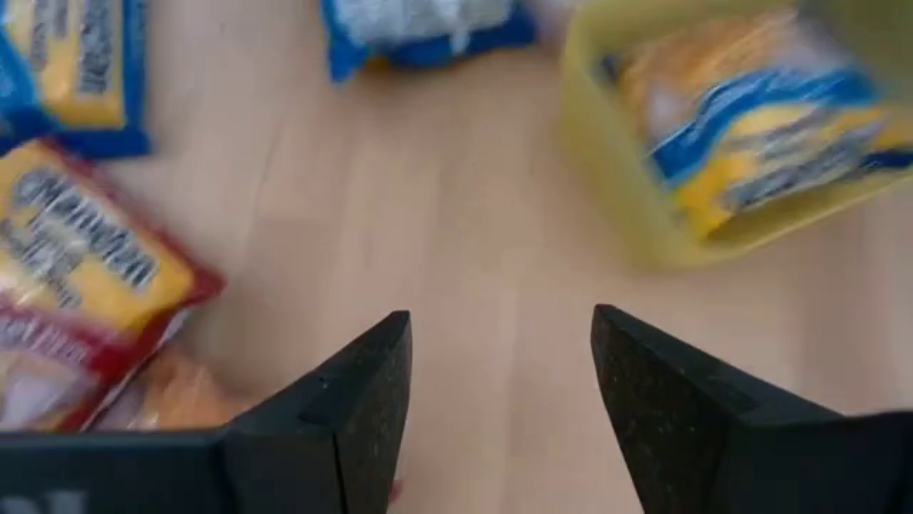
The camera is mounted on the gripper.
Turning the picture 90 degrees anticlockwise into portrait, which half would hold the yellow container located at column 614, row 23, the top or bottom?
top
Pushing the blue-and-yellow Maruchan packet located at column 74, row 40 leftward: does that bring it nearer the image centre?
no
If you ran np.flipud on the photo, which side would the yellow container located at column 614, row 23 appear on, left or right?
right
